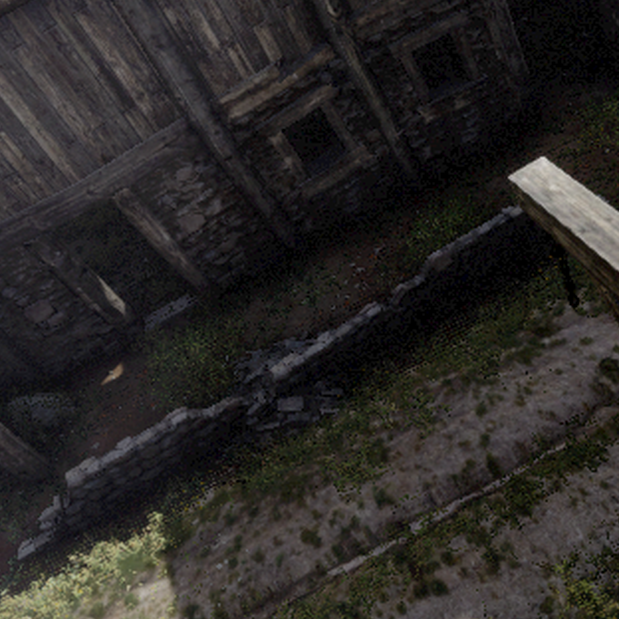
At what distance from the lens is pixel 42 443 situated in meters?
10.7

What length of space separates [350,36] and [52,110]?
4.39 meters

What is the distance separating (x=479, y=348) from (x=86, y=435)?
6.34 meters

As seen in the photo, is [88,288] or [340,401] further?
[88,288]

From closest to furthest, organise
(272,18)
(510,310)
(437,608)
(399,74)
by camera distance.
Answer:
(437,608) → (510,310) → (272,18) → (399,74)

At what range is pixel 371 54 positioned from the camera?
34.9ft

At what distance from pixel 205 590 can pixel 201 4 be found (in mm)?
7781

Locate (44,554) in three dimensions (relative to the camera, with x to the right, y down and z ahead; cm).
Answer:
(-353, 341, 908)

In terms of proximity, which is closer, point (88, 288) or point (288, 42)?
point (288, 42)

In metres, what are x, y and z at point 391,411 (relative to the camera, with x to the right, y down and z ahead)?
(1.12, 1.37, 8.21)

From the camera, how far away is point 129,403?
10.8m

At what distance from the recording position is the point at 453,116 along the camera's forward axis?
11457 millimetres

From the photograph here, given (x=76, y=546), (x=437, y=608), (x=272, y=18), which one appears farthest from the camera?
(x=272, y=18)

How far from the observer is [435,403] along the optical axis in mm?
7967

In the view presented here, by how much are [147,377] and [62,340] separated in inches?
82.5

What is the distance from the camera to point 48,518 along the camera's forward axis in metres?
8.82

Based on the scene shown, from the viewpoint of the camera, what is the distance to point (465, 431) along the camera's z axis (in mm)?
7494

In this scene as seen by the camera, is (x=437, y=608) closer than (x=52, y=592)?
Yes

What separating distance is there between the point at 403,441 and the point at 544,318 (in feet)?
8.44

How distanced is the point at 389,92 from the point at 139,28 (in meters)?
3.82

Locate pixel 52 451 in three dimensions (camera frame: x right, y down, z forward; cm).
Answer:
(-393, 231, 1064)

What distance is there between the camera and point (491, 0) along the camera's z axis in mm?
10544

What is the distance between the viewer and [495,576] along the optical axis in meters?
6.04
